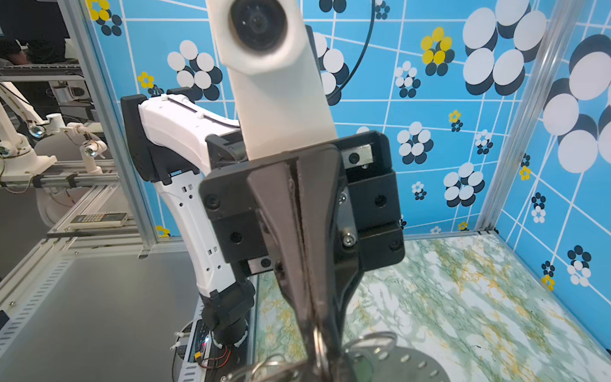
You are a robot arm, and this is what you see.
Input: What's the distance from my viewpoint to the point at column 298, row 238? Reply in plain English.
Output: Roughly 11.0 centimetres from the viewpoint.
Input: Find the depth of the point at column 379, row 102. Reply in plain English.
Output: The point at column 379, row 102 sits about 72.6 centimetres away.
Input: Which object, the point at column 582, row 311 or the point at column 67, row 351, has more distance to the camera? Reply in plain English.
Output: The point at column 582, row 311 is further away.
Input: How far away does the point at column 93, row 53 sit from the point where this was shot? Reply in plain English.
Output: I'd estimate 60.7 centimetres.
Input: depth of the point at column 144, row 52
Reply in plain English.
Output: I'd say 62.3 centimetres.
